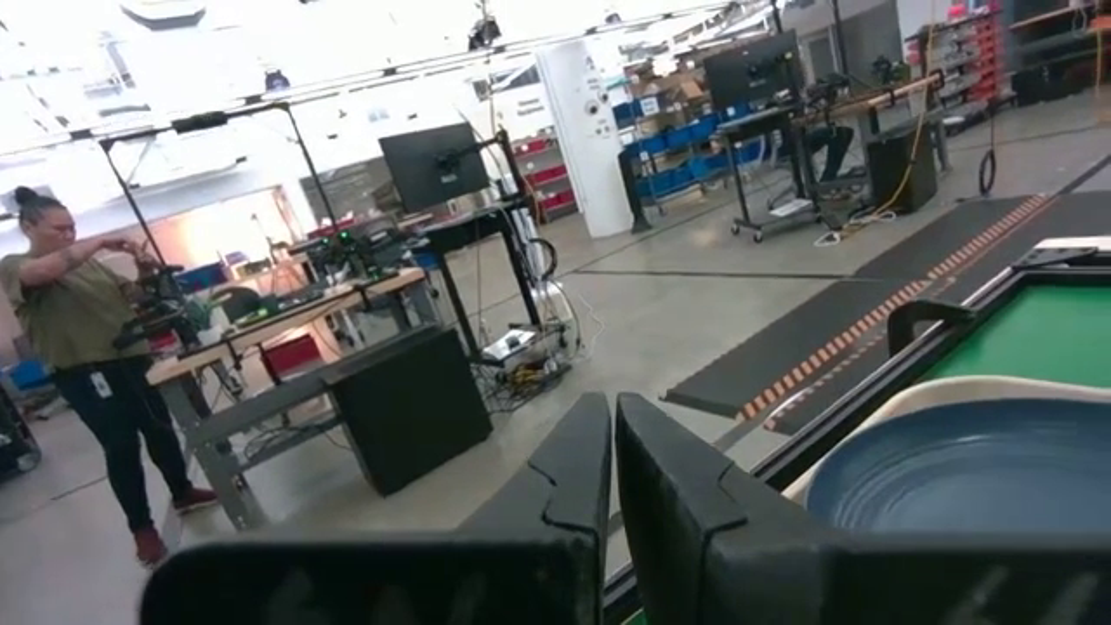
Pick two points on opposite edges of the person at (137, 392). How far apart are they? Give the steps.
True size: about 163.9 cm
Endpoints: (38, 195), (194, 505)
Apparent size = sqrt((194 - 38)^2 + (505 - 195)^2) = 347 px
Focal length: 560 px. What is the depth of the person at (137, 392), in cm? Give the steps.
Distance = focal length * true size / apparent size = 560 * 163.9 / 347 = 264.5 cm
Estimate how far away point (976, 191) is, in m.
3.657
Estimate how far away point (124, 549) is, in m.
2.745
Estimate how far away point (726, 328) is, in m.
2.965
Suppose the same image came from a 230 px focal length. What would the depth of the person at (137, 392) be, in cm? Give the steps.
Distance = focal length * true size / apparent size = 230 * 163.9 / 347 = 108.6 cm
